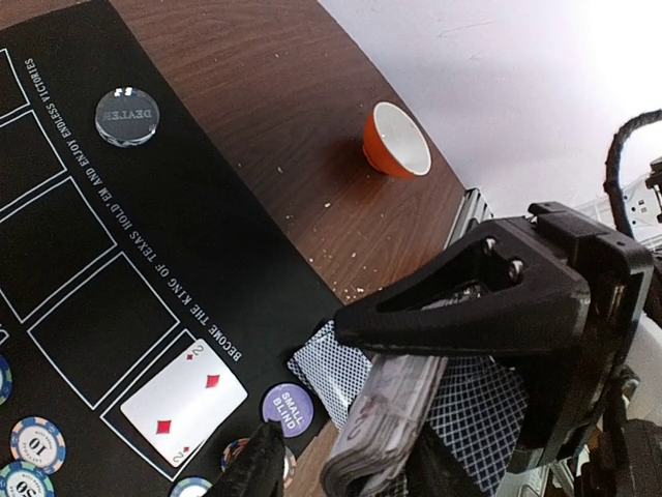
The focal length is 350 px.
Using depth, how far is the spot at pixel (394, 88) from the deck near (385, 414)? Answer in mm.
718 millimetres

Along the viewing direction, how far away is the deck near (385, 414)? Answer in mm.
80 millimetres

Camera-to-mat near (124, 259) range? Answer in mm.
228 millimetres

What margin of depth does the spot at pixel (355, 27) have over the spot at pixel (73, 80)? Answer in mm.
395 millimetres

closer one? the spot at pixel (178, 195) / the spot at pixel (369, 209)
the spot at pixel (178, 195)

Estimate depth: the spot at pixel (394, 88). Answer in mm.
670 millimetres

whats closer to the camera the spot at pixel (159, 62) or the spot at pixel (313, 12)
the spot at pixel (159, 62)

